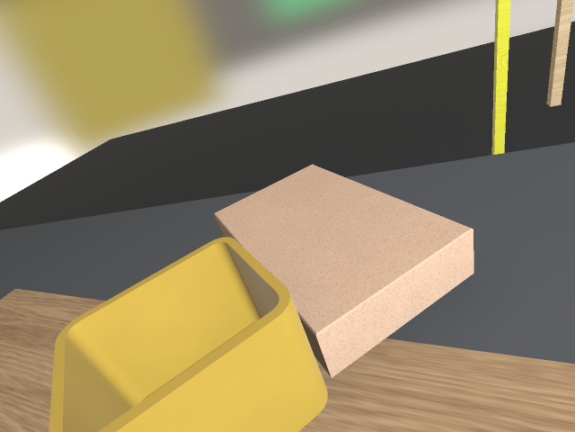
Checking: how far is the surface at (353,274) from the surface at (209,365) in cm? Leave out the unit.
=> 9.4
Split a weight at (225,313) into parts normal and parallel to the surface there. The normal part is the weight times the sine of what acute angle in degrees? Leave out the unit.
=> 0
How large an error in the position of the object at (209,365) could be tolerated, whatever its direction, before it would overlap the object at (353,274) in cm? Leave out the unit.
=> 0.4
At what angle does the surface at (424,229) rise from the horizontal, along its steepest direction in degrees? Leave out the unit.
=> 0
